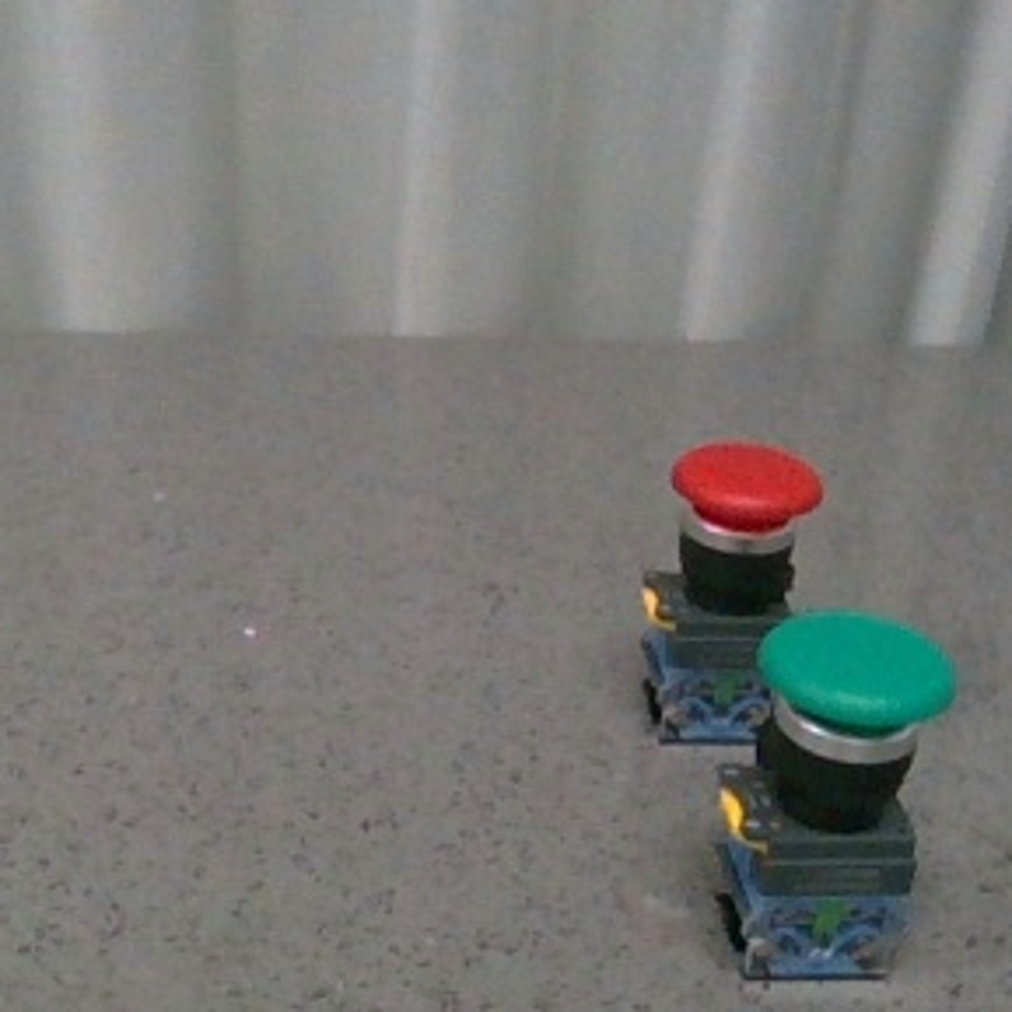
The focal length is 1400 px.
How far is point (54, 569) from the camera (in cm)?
46.4
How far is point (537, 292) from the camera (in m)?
0.694
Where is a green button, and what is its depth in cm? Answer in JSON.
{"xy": [863, 674], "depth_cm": 27.6}
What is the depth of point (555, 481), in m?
0.532
